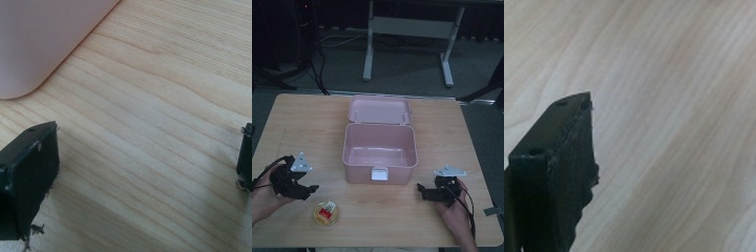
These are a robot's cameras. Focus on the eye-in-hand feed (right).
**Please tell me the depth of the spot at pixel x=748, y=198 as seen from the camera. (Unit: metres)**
It's 0.174 metres away.

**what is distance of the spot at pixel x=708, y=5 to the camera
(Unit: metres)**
0.200 metres.

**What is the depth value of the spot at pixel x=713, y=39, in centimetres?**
Looks like 19.5 centimetres.

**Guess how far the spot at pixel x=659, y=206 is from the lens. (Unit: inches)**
Somewhere near 7.1 inches.

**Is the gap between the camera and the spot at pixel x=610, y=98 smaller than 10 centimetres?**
No

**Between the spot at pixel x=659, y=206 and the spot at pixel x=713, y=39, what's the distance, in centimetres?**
Close to 9.7 centimetres.

